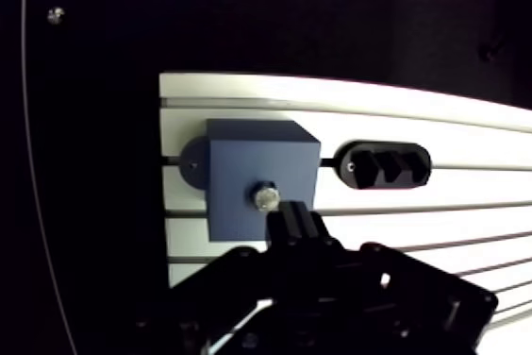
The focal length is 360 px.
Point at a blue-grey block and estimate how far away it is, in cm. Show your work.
Position in the image: (262, 150)
Edges: (208, 179), (315, 179)
Size in pixels = 315 - 208 = 107 px
Physical size ≈ 7.3 cm
Distance from the camera = focal length · physical size / size in pixels = 360 · 7.3 / 107 = 24.6 cm
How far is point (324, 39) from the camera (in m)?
0.280
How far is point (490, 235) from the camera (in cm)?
37.8
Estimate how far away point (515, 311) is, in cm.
45.4
